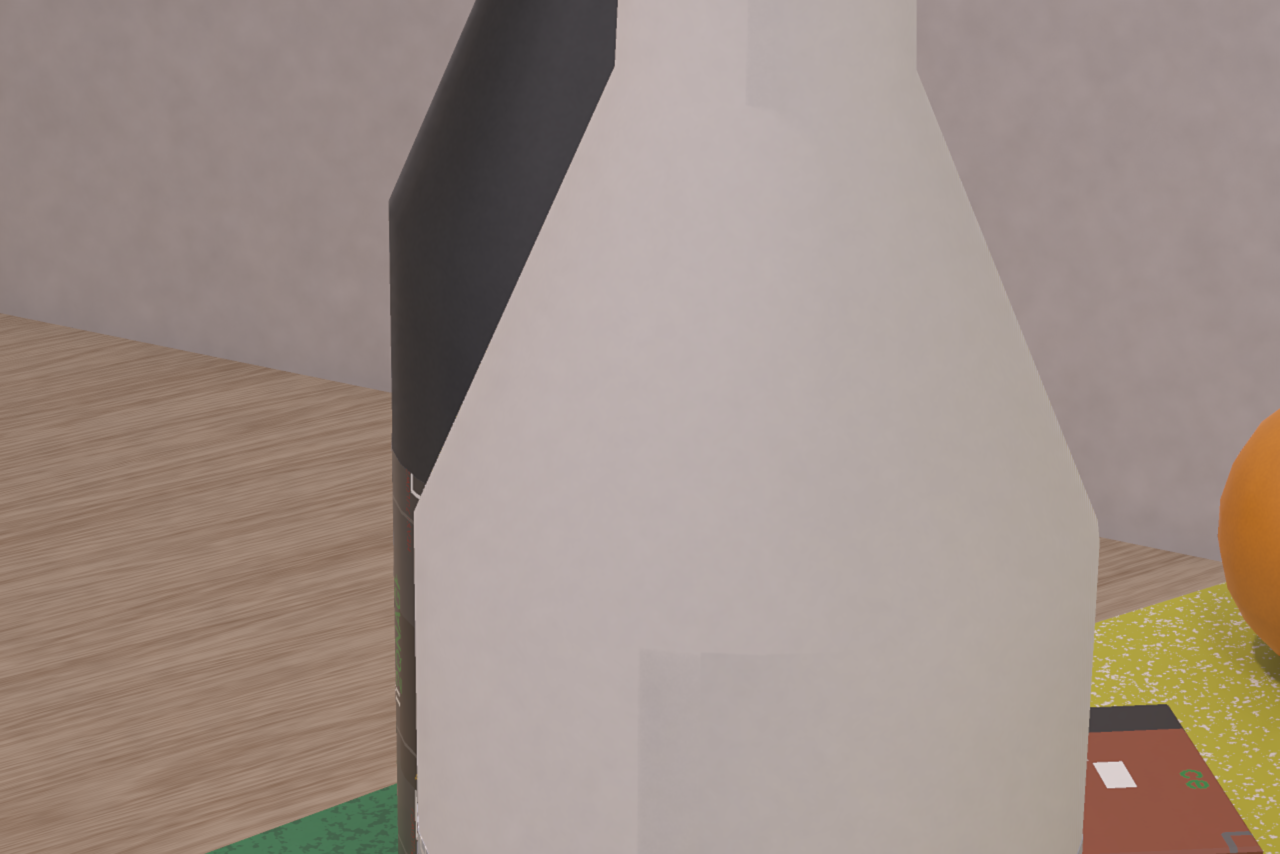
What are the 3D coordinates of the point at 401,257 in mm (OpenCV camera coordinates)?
(-34, -24, 486)

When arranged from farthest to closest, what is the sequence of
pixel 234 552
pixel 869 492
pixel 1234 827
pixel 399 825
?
pixel 234 552 > pixel 1234 827 > pixel 399 825 > pixel 869 492

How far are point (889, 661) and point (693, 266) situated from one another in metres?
0.045

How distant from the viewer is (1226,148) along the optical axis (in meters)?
3.024

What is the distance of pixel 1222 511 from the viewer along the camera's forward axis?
79.0 centimetres

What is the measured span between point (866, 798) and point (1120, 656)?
46.8 centimetres

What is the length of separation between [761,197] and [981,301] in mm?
29

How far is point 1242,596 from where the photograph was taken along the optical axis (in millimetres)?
784

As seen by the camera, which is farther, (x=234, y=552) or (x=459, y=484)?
(x=234, y=552)

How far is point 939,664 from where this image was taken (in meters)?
0.350

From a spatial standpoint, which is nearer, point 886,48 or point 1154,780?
point 886,48

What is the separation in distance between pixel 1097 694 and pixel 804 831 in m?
0.447

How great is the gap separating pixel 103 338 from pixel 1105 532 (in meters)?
1.167

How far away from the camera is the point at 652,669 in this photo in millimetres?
347

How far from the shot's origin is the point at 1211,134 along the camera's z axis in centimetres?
302.7

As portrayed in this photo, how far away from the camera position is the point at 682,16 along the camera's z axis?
13.70 inches

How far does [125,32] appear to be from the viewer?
360.4cm

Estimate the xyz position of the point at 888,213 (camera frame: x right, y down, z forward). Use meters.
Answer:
(0.025, -0.022, 0.351)

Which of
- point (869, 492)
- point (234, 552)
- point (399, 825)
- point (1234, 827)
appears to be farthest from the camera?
point (234, 552)

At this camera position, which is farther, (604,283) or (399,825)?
(399,825)

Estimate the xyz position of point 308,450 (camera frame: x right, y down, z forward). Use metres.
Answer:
(-0.330, 0.023, 3.401)

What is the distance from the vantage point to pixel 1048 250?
3.140 metres

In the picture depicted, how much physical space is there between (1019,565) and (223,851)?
305 mm
